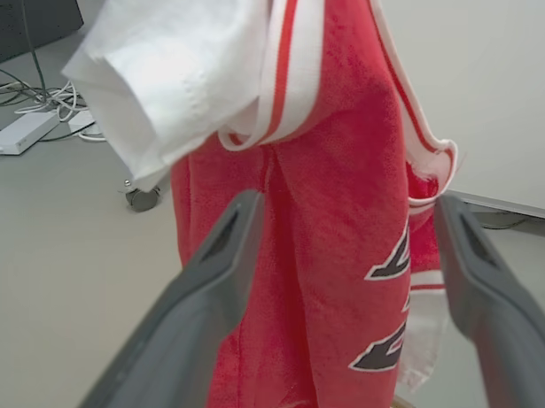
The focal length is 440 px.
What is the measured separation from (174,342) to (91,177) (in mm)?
1102

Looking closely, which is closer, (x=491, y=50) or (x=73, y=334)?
(x=491, y=50)

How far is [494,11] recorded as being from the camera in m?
0.56

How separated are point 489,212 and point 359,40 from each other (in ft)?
2.71

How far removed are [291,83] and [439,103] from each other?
64.8 cm

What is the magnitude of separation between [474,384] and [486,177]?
35.5 centimetres

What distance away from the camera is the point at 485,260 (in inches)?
3.07

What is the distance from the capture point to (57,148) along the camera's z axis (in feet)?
4.02

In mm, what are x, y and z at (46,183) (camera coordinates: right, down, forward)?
(-514, -49, 1091)

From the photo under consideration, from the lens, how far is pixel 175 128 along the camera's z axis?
11.0 cm

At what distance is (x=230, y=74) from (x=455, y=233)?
67 millimetres

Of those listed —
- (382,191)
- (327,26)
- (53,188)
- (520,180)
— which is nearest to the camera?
(327,26)

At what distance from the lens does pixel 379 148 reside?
13.2 centimetres

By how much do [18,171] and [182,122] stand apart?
47.11 inches

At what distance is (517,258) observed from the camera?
726mm

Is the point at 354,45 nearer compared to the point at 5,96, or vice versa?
the point at 354,45

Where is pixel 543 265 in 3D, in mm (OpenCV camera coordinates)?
(483, 112, 709)

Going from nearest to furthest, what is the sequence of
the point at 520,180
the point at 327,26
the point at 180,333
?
the point at 180,333, the point at 327,26, the point at 520,180

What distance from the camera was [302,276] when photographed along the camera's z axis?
0.18 meters

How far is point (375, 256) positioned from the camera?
157 mm

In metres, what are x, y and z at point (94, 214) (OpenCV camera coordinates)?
(-0.365, 0.020, 0.977)

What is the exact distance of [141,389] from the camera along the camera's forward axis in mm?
66

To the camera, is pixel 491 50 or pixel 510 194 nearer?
pixel 491 50
